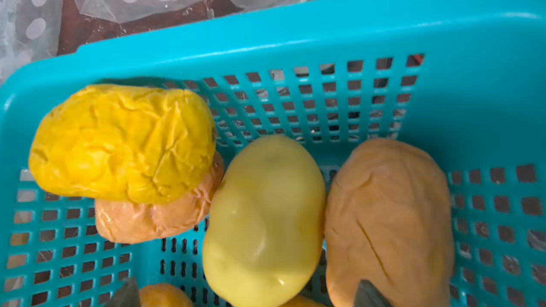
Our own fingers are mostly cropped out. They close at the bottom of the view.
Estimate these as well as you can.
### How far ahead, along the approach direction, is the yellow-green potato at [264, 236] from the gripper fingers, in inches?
1.8 inches

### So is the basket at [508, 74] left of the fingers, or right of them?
right

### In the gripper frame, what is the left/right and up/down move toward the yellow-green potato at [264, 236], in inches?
right 0.4 inches, down 0.8 inches

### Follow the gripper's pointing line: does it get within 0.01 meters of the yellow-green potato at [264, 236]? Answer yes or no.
no

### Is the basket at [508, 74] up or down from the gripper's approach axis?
up

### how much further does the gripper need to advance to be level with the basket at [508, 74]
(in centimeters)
3.3 centimeters

